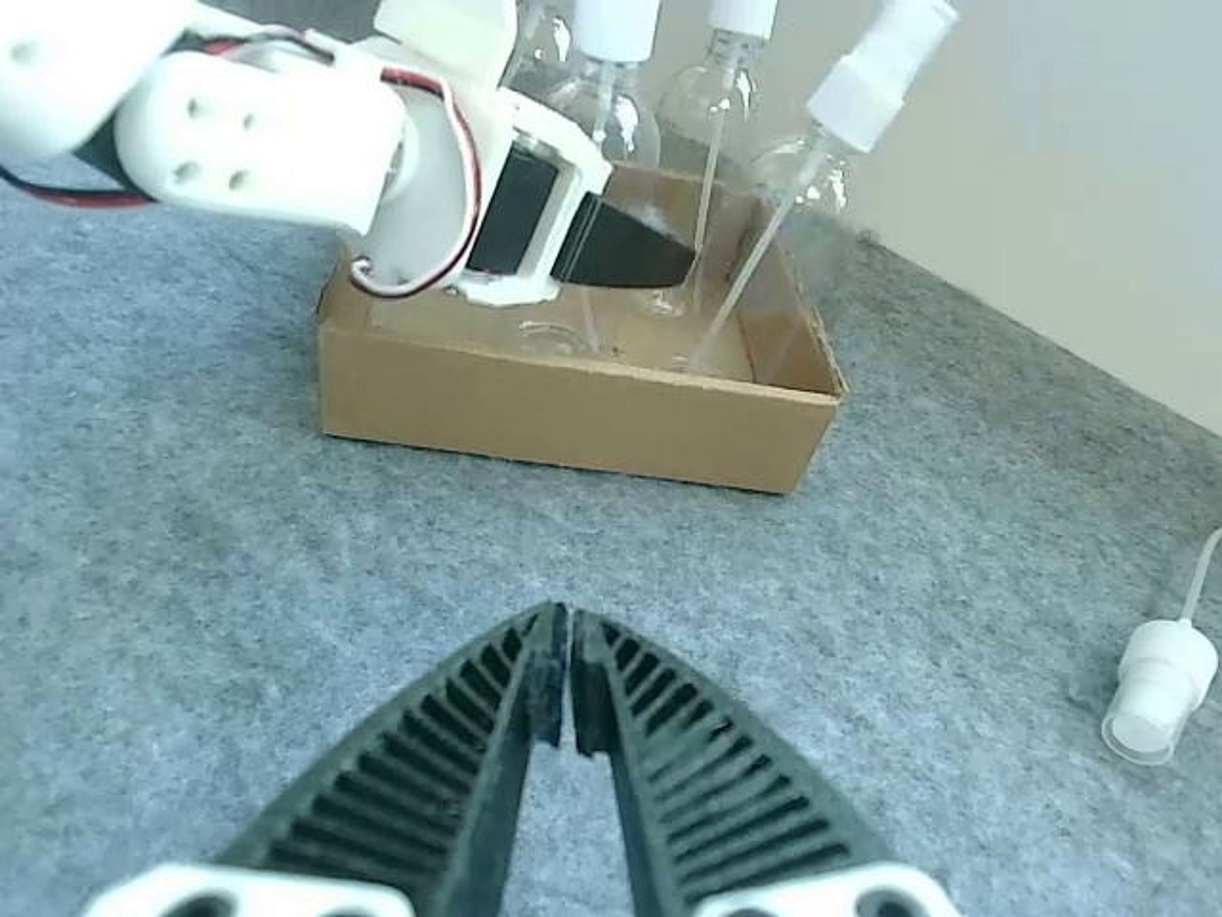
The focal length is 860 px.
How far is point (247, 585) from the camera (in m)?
0.214
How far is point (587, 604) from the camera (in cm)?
23.4
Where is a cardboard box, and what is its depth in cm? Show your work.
Pixel: (434, 371)
Edge pixels: (321, 387), (834, 367)
Apparent size = √((834 - 321)² + (387 - 367)²) = 513 px
Actual size ≈ 15.4 cm
Distance from the camera = focal length · actual size / apparent size = 860 · 15.4 / 513 = 25.8 cm
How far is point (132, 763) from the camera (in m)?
0.176
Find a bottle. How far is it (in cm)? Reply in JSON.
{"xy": [537, 71], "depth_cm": 29.6}
